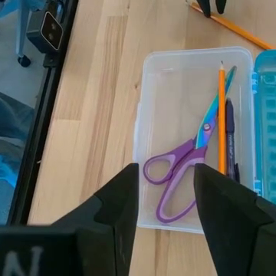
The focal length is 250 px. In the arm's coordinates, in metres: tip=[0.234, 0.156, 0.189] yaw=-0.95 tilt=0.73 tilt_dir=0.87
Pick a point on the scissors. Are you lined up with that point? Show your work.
Scissors: at (182, 166)
Going straight down, the gripper lands at: (186, 210)
Error right in the image ≈ -0.001 m
Error up in the image ≈ 0.051 m
Image right, in the arm's axes = (cos(yaw), sin(yaw)) = (cos(-0.95), sin(-0.95)) = (0.582, -0.813)
Image up, in the arm's axes = (-sin(yaw), cos(yaw)) = (0.813, 0.582)
Move = error right × image right + error up × image up = -0.001 × (0.582, -0.813) + 0.051 × (0.813, 0.582) = (0.041, 0.030) m
New position = tip + move = (0.234, 0.156) + (0.041, 0.030) = (0.275, 0.186) m
Distance to move = √(0.041² + 0.030²) = 0.051 m
Lined up (within 0.02 m)? 0.051 ≥ 0.02, so no
